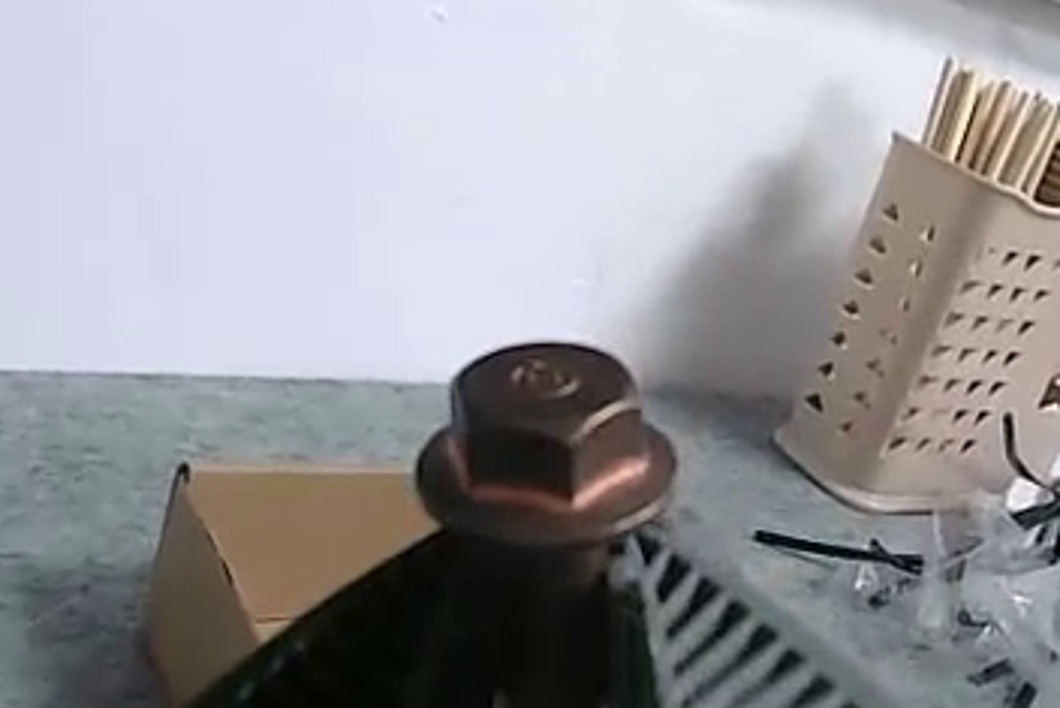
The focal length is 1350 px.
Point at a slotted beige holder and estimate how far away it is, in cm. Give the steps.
Position in the image: (980, 317)
Endpoints: (903, 511), (1028, 201)
Size in pixels = sqrt((1028 - 903)^2 + (511 - 201)^2) = 334 px
Physical size: about 15.4 cm
Depth = focal length * physical size / size in pixels = 1350 * 15.4 / 334 = 62.2 cm
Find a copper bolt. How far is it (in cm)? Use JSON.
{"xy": [543, 465], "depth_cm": 11.3}
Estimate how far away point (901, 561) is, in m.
0.563
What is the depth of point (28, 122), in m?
0.456
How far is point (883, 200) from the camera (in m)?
0.622
